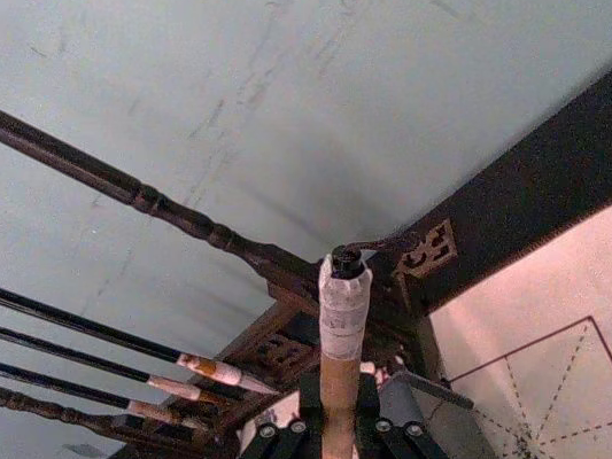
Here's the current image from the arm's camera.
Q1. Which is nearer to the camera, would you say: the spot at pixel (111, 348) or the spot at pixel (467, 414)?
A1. spot at pixel (467, 414)

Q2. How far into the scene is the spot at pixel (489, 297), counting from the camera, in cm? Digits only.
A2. 27.5

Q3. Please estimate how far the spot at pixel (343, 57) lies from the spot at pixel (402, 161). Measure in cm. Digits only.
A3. 9.3

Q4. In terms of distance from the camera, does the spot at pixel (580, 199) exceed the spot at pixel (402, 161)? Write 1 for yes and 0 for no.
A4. 0

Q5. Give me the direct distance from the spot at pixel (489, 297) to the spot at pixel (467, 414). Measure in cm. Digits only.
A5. 7.2

